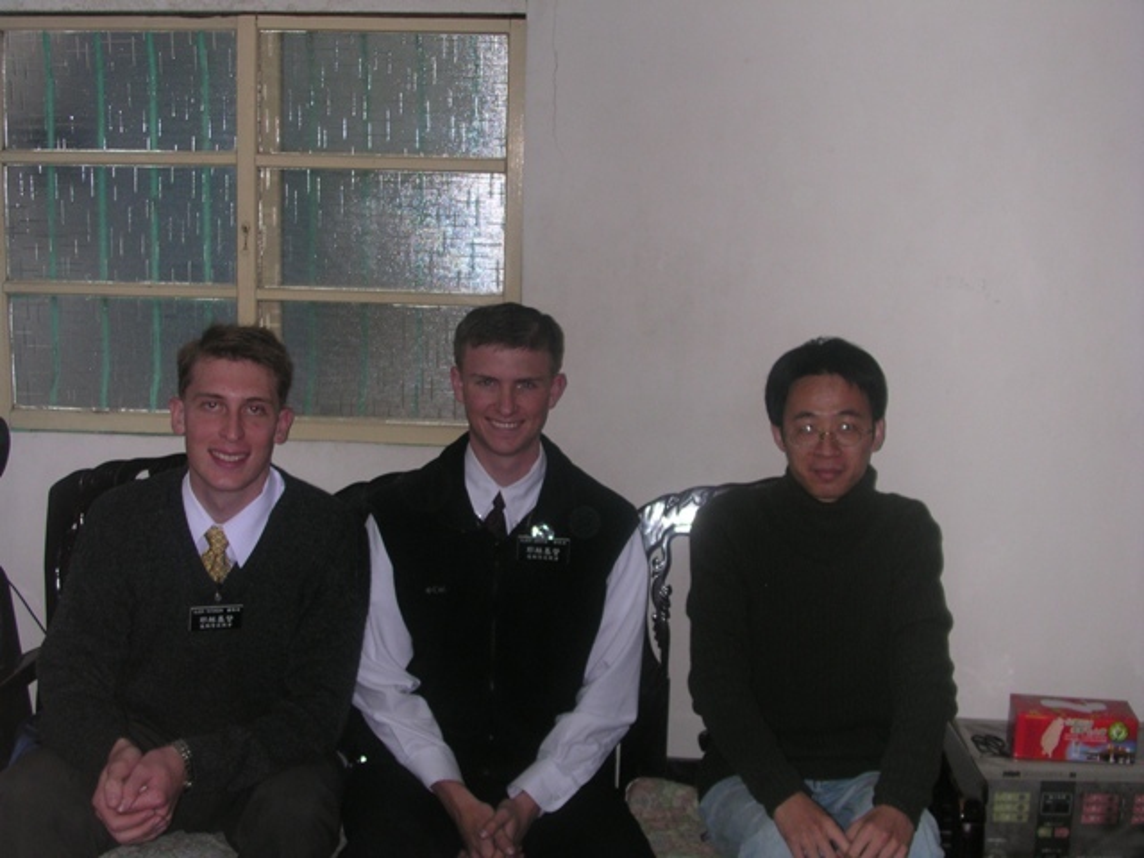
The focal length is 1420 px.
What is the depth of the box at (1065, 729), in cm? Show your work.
Opposite edges: (1007, 725), (1138, 734)
Physical span ≈ 24.7 cm
Apparent span = sqrt((1138 - 1007)^2 + (734 - 725)^2) = 131 px
Distance = focal length * physical span / apparent span = 1420 * 24.7 / 131 = 267.7 cm
